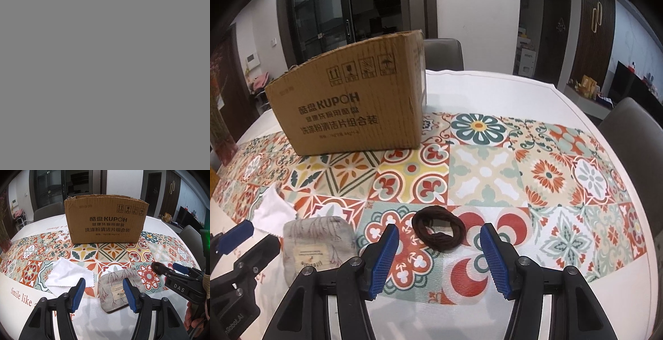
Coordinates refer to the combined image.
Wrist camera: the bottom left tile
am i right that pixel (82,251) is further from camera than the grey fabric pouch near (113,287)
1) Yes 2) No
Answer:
1
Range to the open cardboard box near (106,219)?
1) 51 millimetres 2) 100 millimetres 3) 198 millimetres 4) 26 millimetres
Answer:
3
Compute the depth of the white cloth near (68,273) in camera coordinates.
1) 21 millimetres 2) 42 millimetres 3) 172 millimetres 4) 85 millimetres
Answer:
3
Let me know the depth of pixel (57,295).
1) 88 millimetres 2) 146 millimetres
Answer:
2
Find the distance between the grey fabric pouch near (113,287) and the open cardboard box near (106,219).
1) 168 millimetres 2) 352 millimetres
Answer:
1
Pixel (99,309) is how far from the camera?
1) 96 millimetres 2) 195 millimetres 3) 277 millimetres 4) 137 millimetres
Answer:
4
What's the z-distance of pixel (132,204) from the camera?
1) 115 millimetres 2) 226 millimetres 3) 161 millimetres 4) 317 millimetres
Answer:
3
